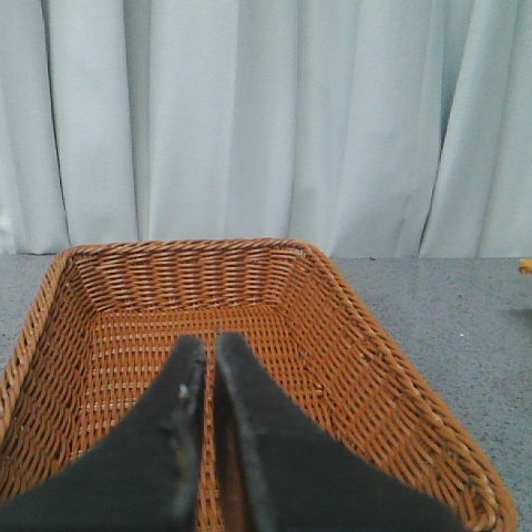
What side-to-side motion aligns the claw with the brown woven wicker basket at pixel (x=75, y=334)? (Unit: metres)
Answer:
0.101 to the left
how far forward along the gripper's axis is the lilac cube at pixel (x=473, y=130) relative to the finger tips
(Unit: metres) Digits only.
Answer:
Lilac cube not found.
